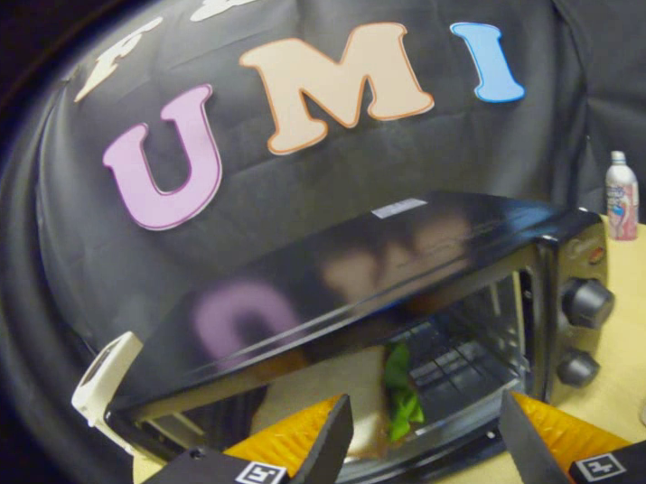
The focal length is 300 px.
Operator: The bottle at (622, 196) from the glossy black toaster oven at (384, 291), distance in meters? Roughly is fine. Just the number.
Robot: 0.52
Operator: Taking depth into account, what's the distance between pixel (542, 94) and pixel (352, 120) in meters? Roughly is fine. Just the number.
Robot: 0.53
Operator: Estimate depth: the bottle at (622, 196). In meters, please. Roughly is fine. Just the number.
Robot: 0.31
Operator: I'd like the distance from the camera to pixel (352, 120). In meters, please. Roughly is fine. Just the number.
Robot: 0.57
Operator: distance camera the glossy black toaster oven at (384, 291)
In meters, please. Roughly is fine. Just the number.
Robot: 0.13
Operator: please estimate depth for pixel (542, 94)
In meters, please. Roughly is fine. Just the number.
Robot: 0.55
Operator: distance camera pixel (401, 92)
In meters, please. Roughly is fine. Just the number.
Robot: 0.56
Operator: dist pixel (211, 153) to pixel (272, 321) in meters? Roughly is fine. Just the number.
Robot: 0.56
